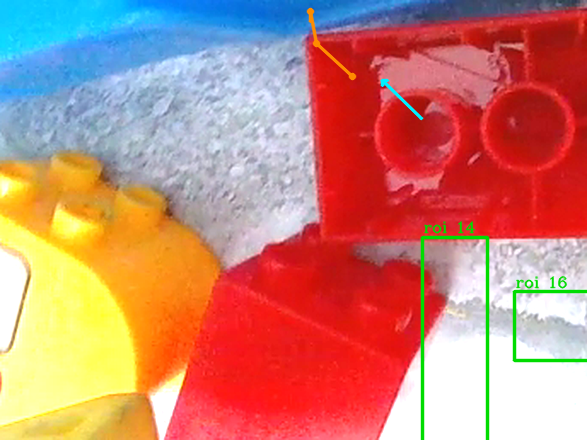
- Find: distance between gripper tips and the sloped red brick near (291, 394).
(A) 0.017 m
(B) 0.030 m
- A
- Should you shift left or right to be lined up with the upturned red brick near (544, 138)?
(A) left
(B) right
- B
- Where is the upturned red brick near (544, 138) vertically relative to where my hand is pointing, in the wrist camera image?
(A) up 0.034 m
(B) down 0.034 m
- A
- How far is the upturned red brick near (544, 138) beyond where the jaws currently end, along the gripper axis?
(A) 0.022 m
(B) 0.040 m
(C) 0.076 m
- A
